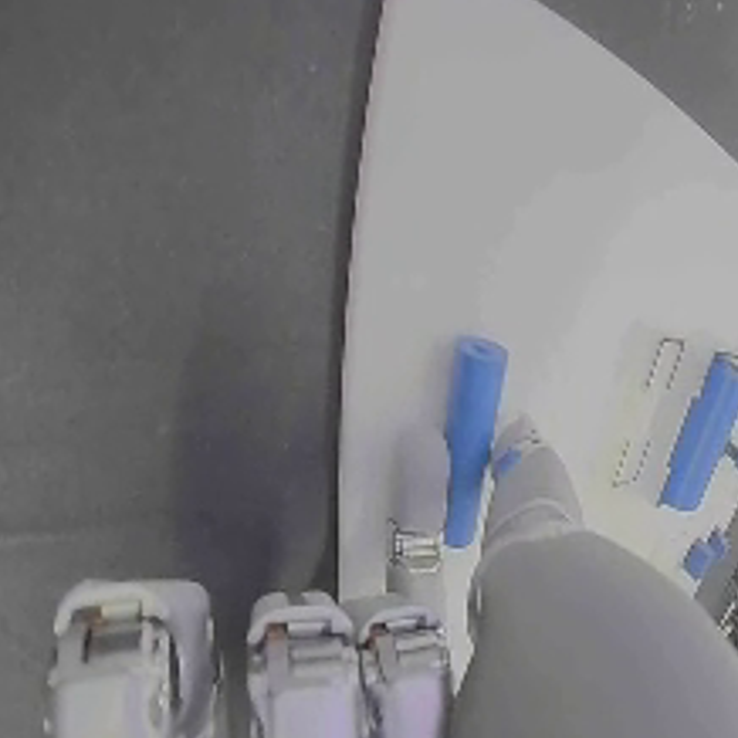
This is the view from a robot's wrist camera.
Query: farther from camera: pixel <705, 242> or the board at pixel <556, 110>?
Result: pixel <705, 242>
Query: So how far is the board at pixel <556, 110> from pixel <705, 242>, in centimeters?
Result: about 10.3 centimeters
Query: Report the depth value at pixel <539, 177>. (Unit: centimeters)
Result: about 12.1 centimeters
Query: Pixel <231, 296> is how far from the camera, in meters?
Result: about 0.103 meters
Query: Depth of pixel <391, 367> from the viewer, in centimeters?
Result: about 12.0 centimeters
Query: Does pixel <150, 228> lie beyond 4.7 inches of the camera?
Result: no
